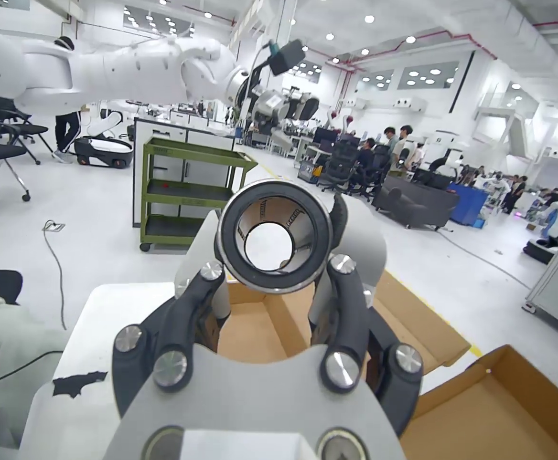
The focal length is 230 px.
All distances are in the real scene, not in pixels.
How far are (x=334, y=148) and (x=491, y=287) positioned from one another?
2523 millimetres

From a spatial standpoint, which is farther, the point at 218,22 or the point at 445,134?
the point at 218,22

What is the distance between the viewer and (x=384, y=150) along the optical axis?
3.511 metres

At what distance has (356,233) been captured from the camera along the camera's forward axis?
97mm

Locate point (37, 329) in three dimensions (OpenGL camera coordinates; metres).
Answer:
(-0.609, -0.256, -0.526)

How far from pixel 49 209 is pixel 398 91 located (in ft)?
23.349

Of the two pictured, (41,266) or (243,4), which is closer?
(41,266)

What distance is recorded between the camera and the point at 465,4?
2.902m

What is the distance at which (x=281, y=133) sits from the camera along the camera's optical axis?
1.360 feet

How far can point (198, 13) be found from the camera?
16.809ft

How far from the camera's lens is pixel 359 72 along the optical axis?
234.80 inches

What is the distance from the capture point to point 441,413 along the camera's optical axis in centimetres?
30.9

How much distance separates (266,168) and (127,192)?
2363 millimetres

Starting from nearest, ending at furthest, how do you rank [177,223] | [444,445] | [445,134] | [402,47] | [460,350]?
[444,445], [460,350], [177,223], [445,134], [402,47]

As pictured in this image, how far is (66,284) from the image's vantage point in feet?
3.700

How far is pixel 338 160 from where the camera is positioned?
3.540 meters

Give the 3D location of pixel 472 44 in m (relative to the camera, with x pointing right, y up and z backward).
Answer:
(4.029, 3.814, -4.216)

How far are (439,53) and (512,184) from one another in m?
3.360

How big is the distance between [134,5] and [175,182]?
264.97 inches

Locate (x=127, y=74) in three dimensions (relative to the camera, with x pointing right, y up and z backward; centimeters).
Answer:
(-27.0, 27.6, -36.2)

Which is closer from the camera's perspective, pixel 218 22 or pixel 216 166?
pixel 216 166

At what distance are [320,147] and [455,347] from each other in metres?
3.749

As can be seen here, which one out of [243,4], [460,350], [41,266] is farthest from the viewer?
[243,4]
